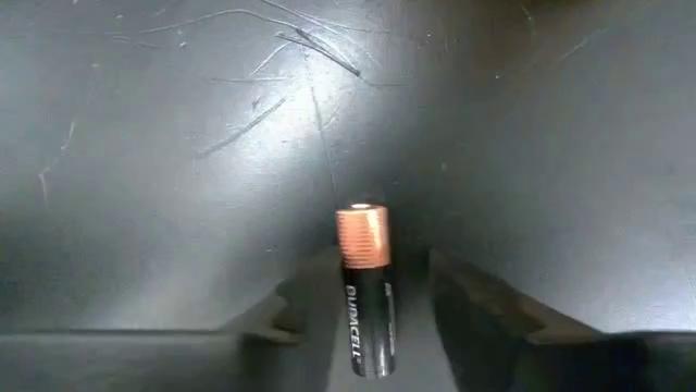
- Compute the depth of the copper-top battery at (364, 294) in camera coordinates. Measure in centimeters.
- Looks like 9.5cm.
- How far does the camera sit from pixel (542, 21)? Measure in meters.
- The camera is 0.089m from pixel (542, 21).
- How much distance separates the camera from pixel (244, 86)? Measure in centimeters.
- 10.1cm from the camera.
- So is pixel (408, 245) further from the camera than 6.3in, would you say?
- No
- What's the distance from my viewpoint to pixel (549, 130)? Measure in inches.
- Estimated at 3.6in.
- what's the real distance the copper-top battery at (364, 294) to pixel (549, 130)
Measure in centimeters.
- 6.5cm
